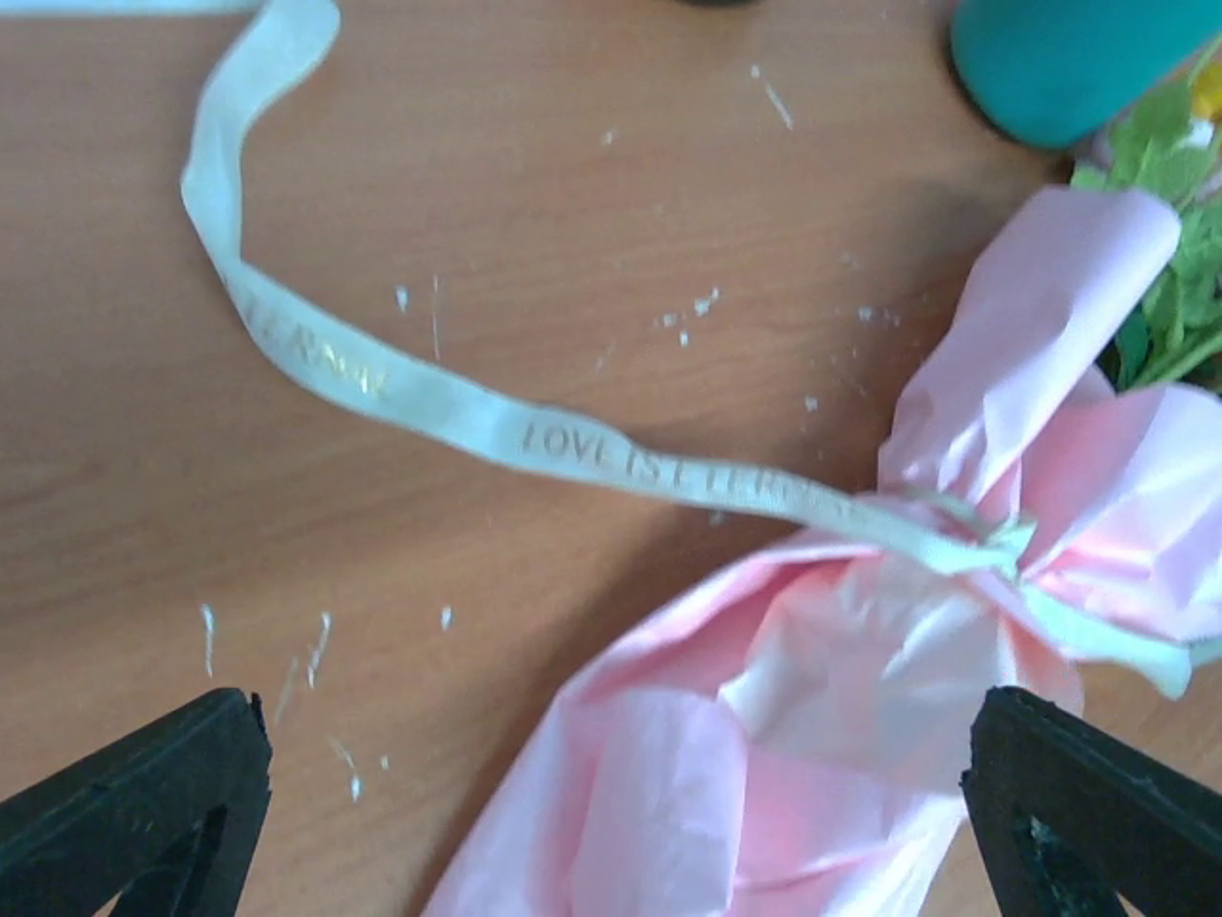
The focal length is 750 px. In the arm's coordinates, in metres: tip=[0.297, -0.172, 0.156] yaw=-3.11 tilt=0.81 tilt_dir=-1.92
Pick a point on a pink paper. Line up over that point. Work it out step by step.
Pink paper: pixel (757, 755)
Spot straight below the gripper: (440, 714)
Error right in the image ≈ 0.081 m
Error up in the image ≈ -0.012 m
Image right, in the arm's axes = (cos(yaw), sin(yaw)) = (cos(-3.11), sin(-3.11)) = (-1.000, -0.032)
Image up, in the arm's axes = (-sin(yaw), cos(yaw)) = (0.032, -1.000)
Move = error right × image right + error up × image up = 0.081 × (-1.000, -0.032) + (-0.012) × (0.032, -1.000) = (-0.081, 0.009) m
Target = tip + move = (0.297, -0.172) + (-0.081, 0.009) = (0.216, -0.163) m
Length of the move = √((-0.081)² + 0.009²) = 0.081 m
Lined up before moving (within 0.02 m)? 0.081 ≥ 0.02, so no
